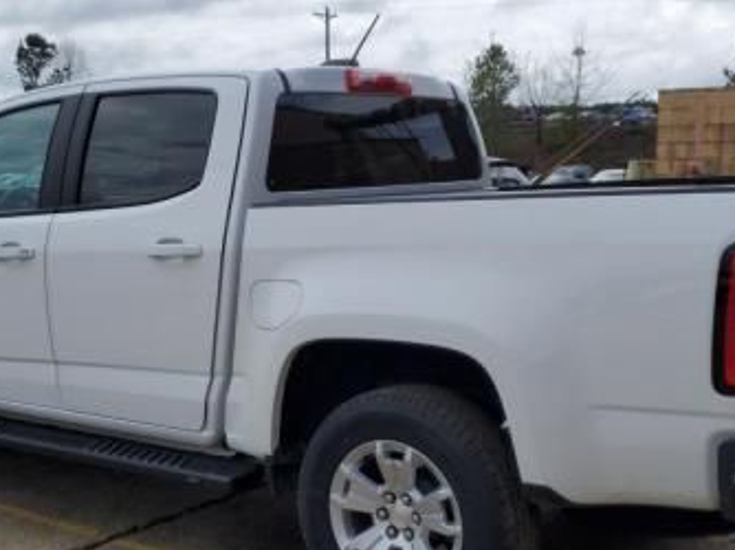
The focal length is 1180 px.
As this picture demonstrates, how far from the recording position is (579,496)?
345 cm

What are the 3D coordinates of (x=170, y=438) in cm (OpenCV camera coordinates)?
(-75, 62, 443)

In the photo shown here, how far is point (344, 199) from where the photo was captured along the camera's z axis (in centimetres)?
420

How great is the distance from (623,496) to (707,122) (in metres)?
12.3

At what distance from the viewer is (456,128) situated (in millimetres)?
5323

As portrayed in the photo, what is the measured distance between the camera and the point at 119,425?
4.59 metres

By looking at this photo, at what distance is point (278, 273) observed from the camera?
159 inches

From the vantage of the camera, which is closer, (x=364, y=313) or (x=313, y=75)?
(x=364, y=313)

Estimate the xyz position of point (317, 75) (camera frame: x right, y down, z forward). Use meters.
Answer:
(-0.19, -0.76, 4.55)

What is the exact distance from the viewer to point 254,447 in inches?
164

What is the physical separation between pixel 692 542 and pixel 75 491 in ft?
9.27

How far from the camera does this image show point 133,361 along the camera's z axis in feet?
14.7

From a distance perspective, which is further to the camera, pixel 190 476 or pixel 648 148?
pixel 648 148

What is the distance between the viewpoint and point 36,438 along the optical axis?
191 inches

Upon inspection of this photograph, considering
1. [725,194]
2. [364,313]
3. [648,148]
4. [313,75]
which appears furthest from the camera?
[648,148]

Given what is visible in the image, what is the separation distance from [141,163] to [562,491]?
2.12m

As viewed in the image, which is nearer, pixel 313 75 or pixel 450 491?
pixel 450 491

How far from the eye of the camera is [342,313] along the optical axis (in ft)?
12.5

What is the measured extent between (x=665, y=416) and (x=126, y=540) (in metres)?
2.54

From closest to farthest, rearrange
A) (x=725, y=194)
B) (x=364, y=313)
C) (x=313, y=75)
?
(x=725, y=194) < (x=364, y=313) < (x=313, y=75)

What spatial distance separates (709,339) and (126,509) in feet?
10.1

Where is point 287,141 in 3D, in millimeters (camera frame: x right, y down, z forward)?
(-299, -493, 4380)

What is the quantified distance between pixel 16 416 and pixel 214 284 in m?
1.46
